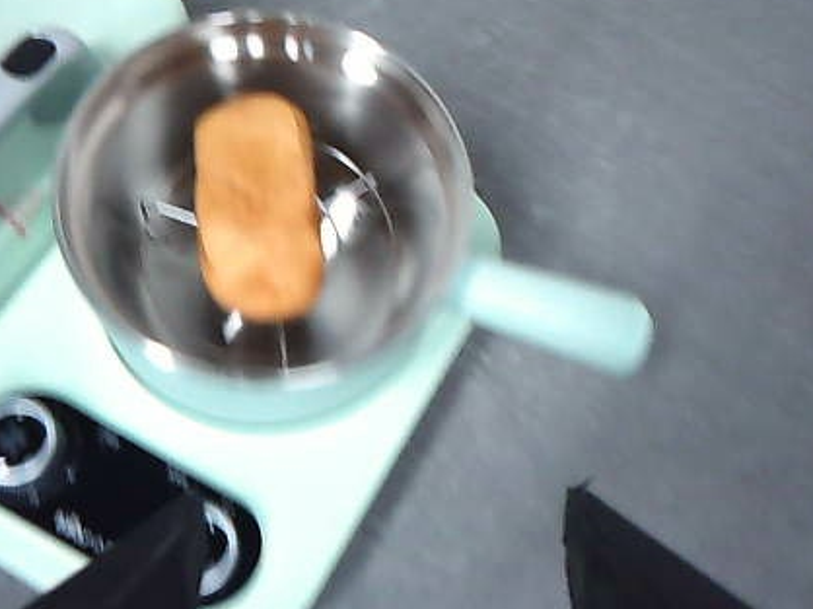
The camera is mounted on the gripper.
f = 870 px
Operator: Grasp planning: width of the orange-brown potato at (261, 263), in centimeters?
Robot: My estimate is 4.5 centimeters.
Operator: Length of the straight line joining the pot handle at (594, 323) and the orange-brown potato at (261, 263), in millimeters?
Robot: Looks like 133 millimeters.
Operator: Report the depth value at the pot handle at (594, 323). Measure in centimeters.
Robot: 34.9 centimeters or so.
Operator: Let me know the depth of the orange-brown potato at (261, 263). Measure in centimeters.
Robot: About 33.1 centimeters.
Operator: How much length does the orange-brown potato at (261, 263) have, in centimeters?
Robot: It comes to about 9.3 centimeters.
